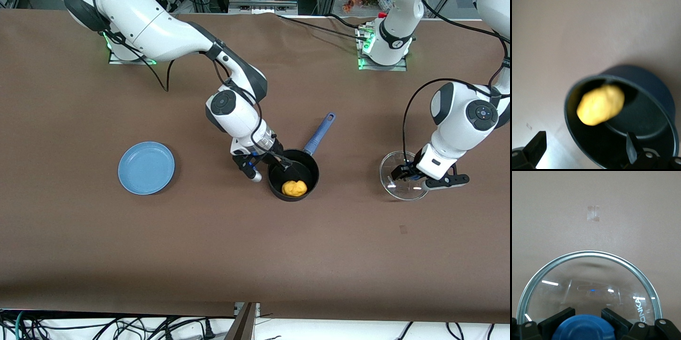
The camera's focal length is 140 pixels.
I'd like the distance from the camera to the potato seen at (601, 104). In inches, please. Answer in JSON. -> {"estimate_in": 8.3}
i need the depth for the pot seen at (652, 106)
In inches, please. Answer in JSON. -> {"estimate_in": 9.1}
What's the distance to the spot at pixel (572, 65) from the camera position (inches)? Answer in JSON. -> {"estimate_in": 11.9}
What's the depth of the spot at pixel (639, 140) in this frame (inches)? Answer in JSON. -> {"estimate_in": 10.3}
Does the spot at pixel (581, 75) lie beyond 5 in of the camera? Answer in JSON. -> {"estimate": true}
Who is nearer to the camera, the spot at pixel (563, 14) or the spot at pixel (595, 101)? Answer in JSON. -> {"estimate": "spot at pixel (595, 101)"}
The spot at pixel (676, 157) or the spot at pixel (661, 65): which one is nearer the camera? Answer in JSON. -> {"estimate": "spot at pixel (676, 157)"}
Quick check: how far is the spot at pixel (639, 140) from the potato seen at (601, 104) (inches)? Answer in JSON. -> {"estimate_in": 4.7}
